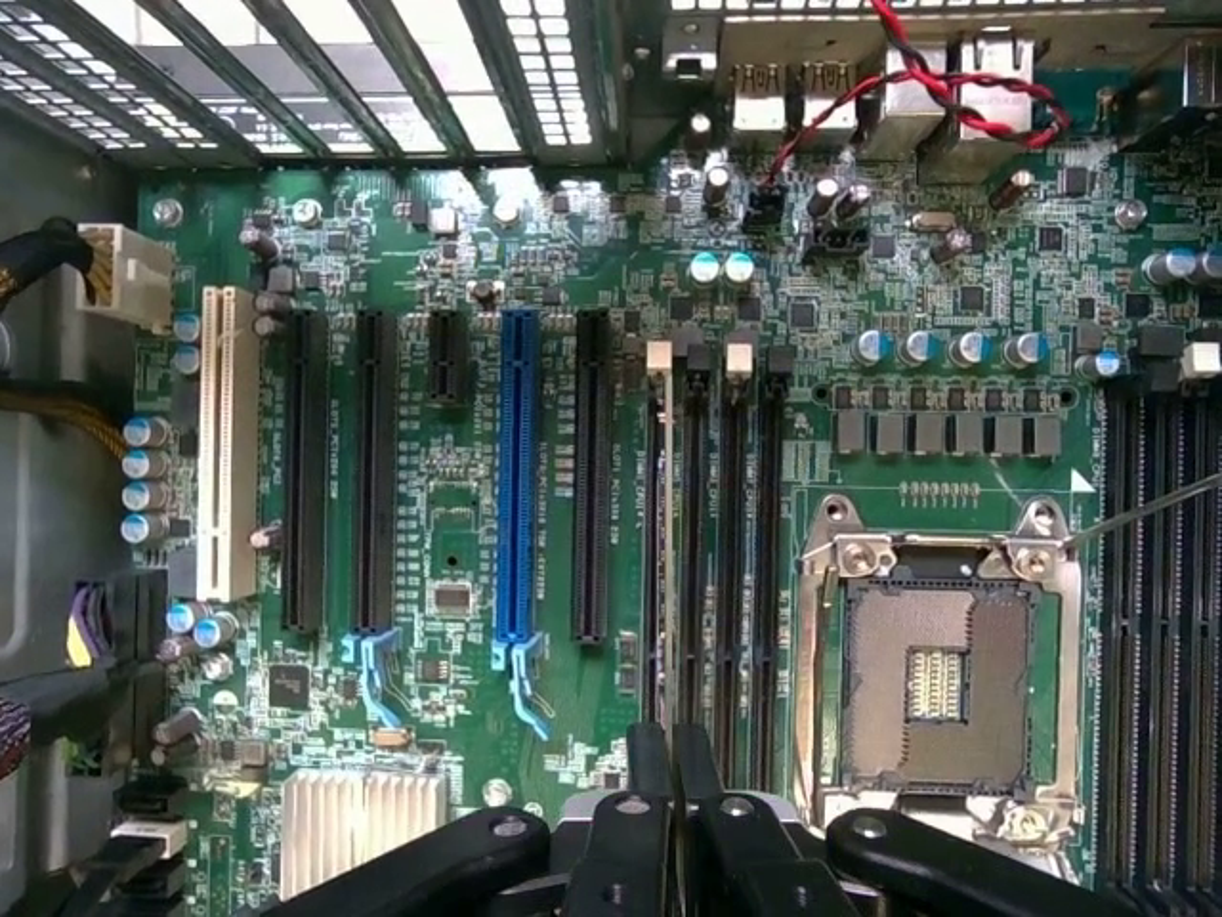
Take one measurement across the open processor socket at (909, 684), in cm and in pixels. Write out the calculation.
Real size ≈ 7.7 cm
Opposite edges: (797, 683), (1079, 686)
Apparent size = sqrt((1079 - 797)^2 + (686 - 683)^2) = 282 px
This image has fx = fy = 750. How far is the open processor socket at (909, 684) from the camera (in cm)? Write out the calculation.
Distance from the camera = focal length * real size / apparent size = 750 * 7.7 / 282 = 20.5 cm
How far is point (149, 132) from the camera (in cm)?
19.6
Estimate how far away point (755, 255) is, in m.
0.210
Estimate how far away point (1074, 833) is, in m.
0.199
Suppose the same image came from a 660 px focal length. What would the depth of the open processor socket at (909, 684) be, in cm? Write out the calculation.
Distance from the camera = focal length * real size / apparent size = 660 * 7.7 / 282 = 18.0 cm
